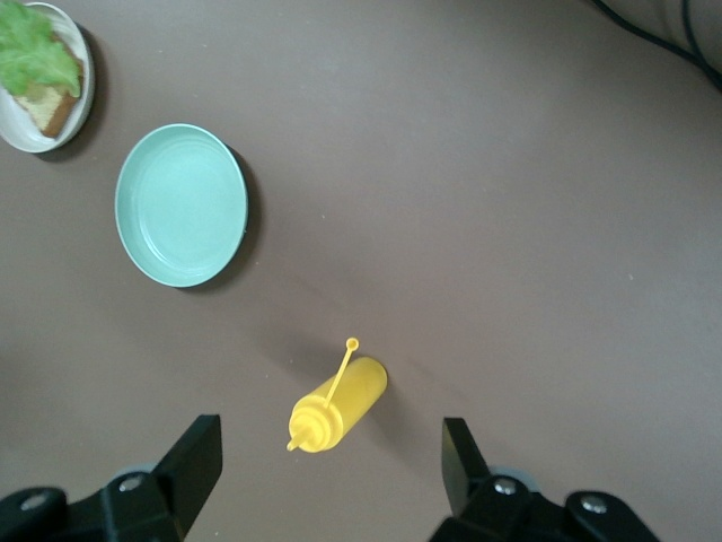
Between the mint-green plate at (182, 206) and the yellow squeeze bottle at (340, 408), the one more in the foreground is the yellow squeeze bottle.
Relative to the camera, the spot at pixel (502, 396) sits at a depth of 44.7 cm.
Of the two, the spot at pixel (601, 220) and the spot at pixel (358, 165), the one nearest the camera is the spot at pixel (601, 220).
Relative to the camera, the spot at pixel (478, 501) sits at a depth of 10.2 cm.
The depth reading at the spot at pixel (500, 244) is 43.8 cm.
